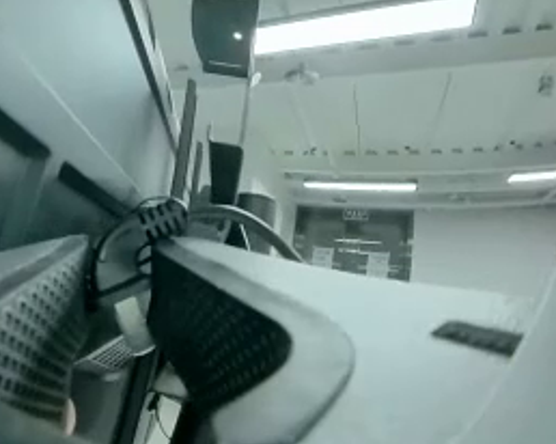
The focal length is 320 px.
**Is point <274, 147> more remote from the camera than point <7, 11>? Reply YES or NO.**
YES

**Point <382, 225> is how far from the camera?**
5.46 m

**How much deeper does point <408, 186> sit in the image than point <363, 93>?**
1.07 m

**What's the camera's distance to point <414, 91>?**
2.63 m

